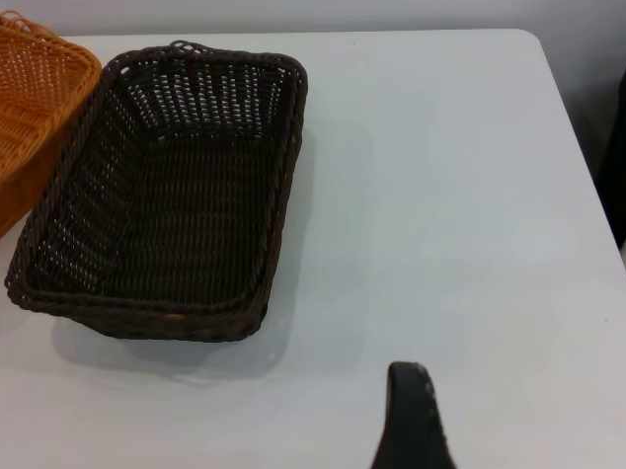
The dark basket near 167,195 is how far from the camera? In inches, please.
25 inches.
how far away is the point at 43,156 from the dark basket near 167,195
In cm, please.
13 centimeters.
